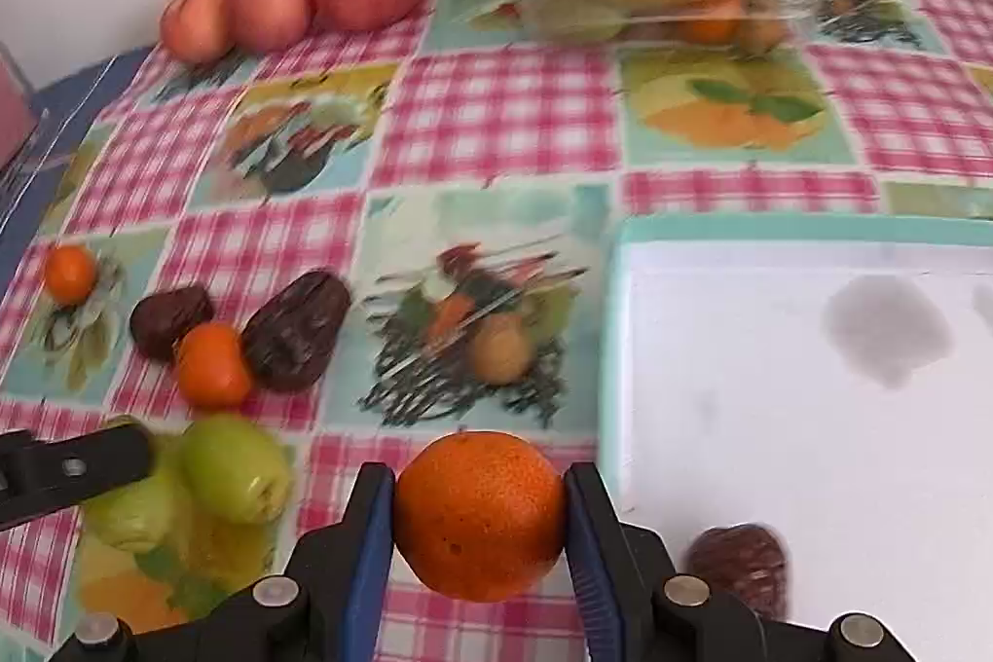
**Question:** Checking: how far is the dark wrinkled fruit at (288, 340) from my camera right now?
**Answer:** Around 0.224 m.

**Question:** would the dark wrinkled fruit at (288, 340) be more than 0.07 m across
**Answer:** Nope.

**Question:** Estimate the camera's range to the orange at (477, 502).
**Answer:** Around 0.106 m.

